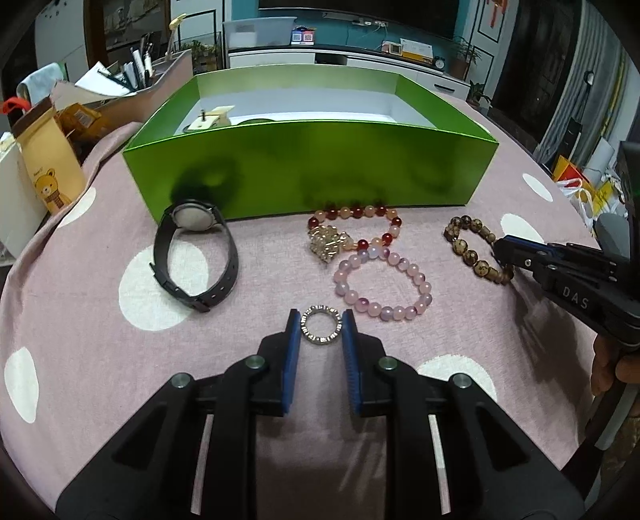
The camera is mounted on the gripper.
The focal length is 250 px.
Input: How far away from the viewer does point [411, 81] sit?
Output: Approximately 24.2 centimeters
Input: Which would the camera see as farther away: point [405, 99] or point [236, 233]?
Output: Point [405, 99]
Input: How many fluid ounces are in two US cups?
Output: 16 fluid ounces
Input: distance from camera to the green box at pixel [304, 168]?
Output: Approximately 14.6 centimeters
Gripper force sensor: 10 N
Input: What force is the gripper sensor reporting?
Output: 10 N
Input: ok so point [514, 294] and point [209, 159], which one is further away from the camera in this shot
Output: Point [514, 294]
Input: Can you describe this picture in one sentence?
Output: A gripper holds a small silver ring over a pink cloth with white dots, where a green box, beaded bracelets and a black wristband or watch also sit.
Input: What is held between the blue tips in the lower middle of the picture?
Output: It is a small silver ring.
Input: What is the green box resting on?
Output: The green box is on a pink cloth with white dots.
